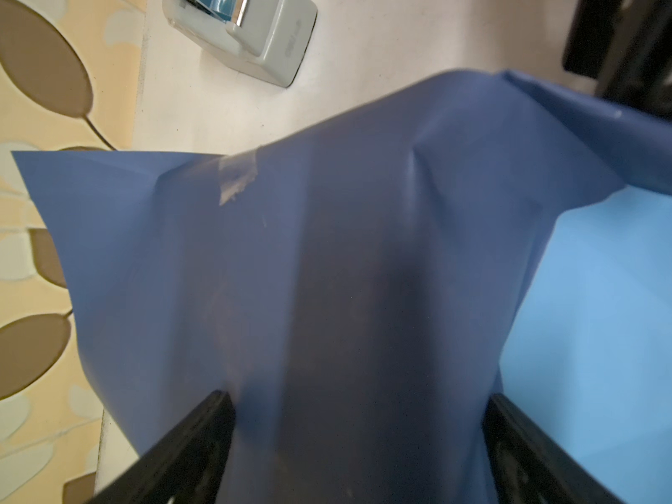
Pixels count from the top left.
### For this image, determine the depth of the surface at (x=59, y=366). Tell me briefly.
The surface at (x=59, y=366) sits about 41.4cm away.

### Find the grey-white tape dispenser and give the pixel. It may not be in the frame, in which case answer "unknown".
(x=255, y=39)

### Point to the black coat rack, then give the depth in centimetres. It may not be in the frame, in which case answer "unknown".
unknown

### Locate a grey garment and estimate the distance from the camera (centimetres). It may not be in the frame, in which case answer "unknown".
unknown

